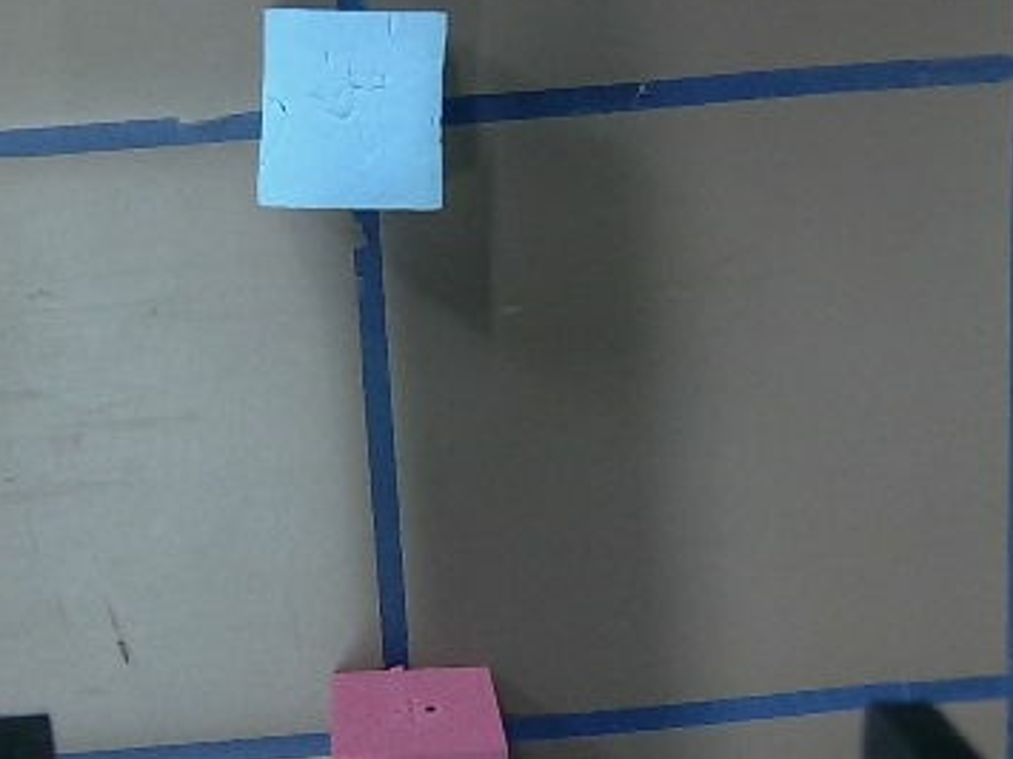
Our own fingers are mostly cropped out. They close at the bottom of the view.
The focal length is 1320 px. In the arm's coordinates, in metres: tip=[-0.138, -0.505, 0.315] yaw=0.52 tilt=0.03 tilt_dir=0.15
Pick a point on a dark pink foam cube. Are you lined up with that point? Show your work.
Dark pink foam cube: at (418, 734)
Spot straight below the gripper: (364, 312)
Error right in the picture ~ 0.015 m
Error up in the picture ~ -0.146 m
Picture right, in the arm's axes = (cos(yaw), sin(yaw)) = (cos(0.52), sin(0.52)) = (0.868, 0.497)
Picture up, in the arm's axes = (-sin(yaw), cos(yaw)) = (-0.497, 0.868)
Move = error right * picture right + error up * picture up = 0.015 * (0.868, 0.497) + (-0.146) * (-0.497, 0.868) = (0.086, -0.119) m
New position = tip + move = (-0.138, -0.505) + (0.086, -0.119) = (-0.052, -0.624) m
Distance to move = sqrt(0.086**2 + (-0.119)**2) = 0.147 m
Lined up (within 0.02 m)? 0.147 >= 0.02, so no
